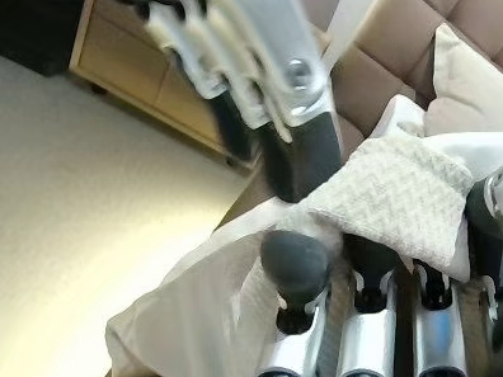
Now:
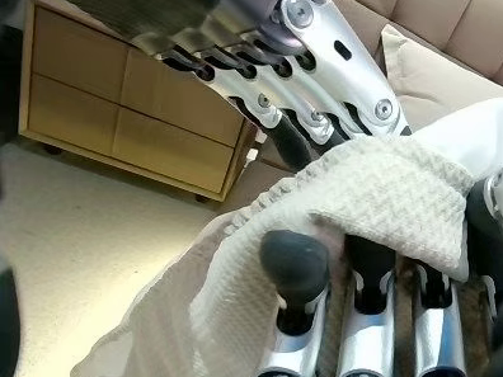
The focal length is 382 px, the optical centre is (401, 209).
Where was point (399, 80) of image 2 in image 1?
[444, 82]
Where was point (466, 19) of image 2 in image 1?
out of view
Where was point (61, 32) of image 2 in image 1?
out of view
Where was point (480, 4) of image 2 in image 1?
out of view
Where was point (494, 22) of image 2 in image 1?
out of view
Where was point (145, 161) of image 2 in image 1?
[185, 117]
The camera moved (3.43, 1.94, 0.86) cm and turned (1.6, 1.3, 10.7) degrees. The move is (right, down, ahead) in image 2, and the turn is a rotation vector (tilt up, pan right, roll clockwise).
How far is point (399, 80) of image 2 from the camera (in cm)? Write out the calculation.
Match in image 1: (444, 82)
Lens distortion: small
Corrected for the turn = (444, 82) rotated by (-1.6, -1.3, -10.7) degrees = (412, 89)
Disparity in x = 412 - 399 = 13 px
Pixels from centre = 412 - 401 = 11 px
Depth = (focal length * move right - pixels from centre * move ahead) / disparity = (382 * 3.43 - 11 * 0.86) / 13 = (1310.26 - 9.46) / 13 = 1300.8 / 13 = 100.1 cm
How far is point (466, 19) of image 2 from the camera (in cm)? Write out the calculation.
Match in image 1: out of view, so can't triangulate
Estimated depth ~ 109.3 cm
